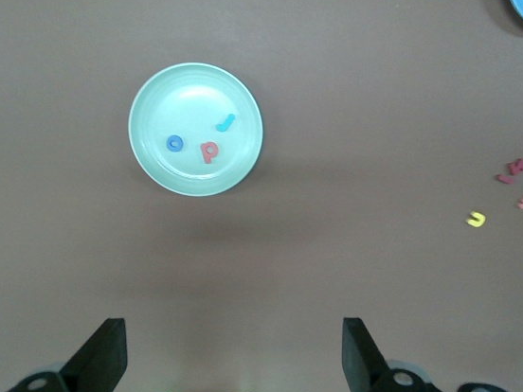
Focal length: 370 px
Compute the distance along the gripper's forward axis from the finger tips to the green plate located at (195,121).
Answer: 40.9 centimetres forward.
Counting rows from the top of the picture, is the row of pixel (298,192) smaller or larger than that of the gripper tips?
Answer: Smaller.
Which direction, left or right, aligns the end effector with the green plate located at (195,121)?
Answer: left
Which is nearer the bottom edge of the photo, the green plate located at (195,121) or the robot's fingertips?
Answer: The robot's fingertips.
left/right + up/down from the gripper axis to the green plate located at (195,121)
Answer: 8.7 centimetres left, 12.8 centimetres up.
